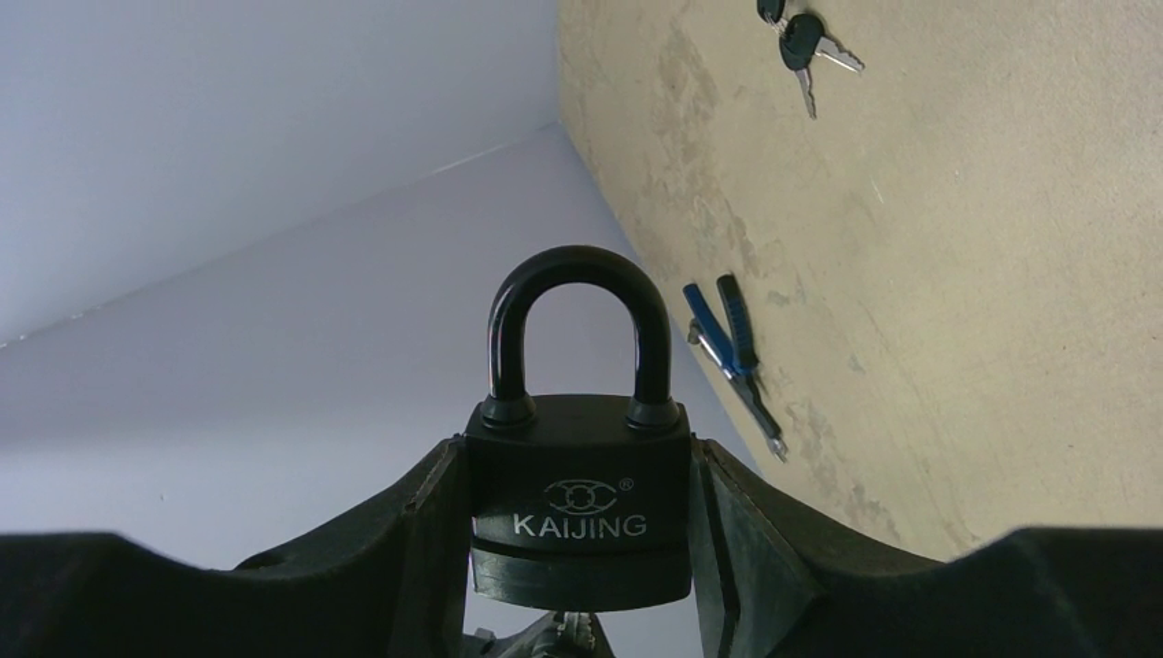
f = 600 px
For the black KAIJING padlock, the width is 5.1 cm.
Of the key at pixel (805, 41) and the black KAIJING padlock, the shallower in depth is the black KAIJING padlock.
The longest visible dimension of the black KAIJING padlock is 8.7 cm.
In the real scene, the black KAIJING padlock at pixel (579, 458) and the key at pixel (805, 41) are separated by 31.1 cm, point to point.
